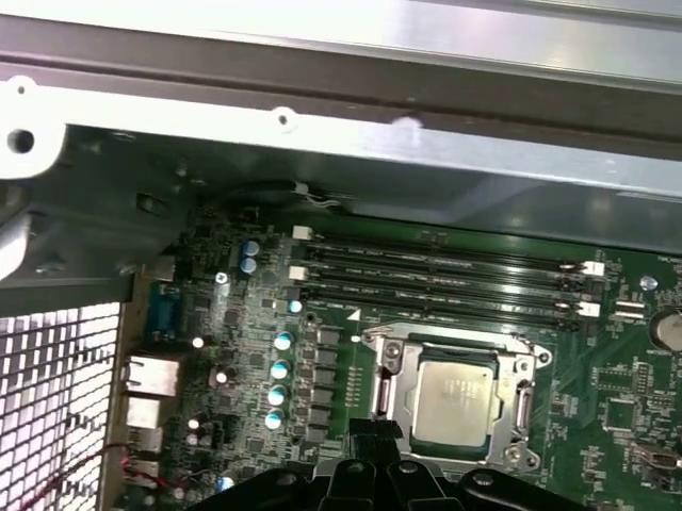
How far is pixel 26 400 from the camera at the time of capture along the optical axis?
0.452 feet

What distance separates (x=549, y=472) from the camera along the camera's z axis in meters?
0.22

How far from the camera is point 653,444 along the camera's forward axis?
224 millimetres

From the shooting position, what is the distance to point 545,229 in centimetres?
19.8

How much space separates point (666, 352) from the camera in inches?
8.85

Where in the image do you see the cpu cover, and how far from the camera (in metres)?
(448, 335), 0.224 metres

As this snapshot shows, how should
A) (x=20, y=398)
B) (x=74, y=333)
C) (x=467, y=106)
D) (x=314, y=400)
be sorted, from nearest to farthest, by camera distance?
1. (x=467, y=106)
2. (x=20, y=398)
3. (x=74, y=333)
4. (x=314, y=400)

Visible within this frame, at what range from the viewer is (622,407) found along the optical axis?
0.23 m

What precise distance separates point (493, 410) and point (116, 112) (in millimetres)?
213

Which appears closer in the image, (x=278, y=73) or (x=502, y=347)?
(x=278, y=73)

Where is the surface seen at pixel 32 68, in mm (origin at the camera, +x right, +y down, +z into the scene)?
(-58, -37, 79)

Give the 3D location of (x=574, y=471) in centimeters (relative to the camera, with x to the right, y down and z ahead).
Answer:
(12.6, 11.2, 22.4)

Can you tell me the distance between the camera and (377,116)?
0.257 feet

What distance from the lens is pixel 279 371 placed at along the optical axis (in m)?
0.22

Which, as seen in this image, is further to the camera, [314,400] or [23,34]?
[314,400]

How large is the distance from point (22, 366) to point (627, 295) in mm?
274

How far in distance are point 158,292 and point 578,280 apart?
0.711 ft

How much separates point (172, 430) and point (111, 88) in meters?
0.20
